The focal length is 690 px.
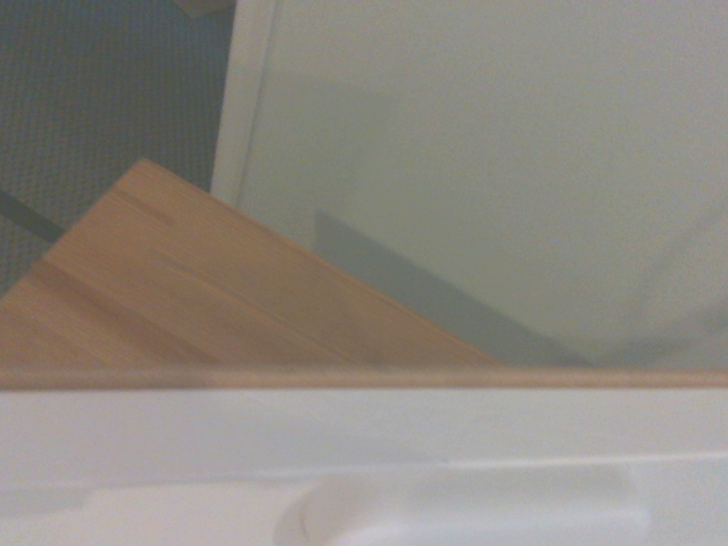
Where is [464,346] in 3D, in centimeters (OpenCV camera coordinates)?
(9.0, 5.6, 59.3)

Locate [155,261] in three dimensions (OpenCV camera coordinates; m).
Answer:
(-0.165, -0.016, 0.555)

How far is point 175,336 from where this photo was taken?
0.523 meters

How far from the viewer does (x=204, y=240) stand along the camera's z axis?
0.579 meters

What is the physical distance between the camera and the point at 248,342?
0.537 meters

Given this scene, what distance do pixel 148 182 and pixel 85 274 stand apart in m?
0.106

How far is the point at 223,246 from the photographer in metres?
0.581

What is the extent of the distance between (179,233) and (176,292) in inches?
2.31

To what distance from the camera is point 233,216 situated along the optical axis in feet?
1.971

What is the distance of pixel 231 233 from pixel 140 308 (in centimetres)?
10.5

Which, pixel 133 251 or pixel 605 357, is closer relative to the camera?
pixel 133 251

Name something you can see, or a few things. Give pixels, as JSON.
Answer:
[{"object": "cut-out", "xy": [456, 514]}]

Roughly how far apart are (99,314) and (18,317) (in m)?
0.054

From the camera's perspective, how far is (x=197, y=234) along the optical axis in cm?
58.0

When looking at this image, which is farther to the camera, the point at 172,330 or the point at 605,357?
the point at 605,357

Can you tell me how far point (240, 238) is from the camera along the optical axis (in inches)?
23.25

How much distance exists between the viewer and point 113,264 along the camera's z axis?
1.781 ft
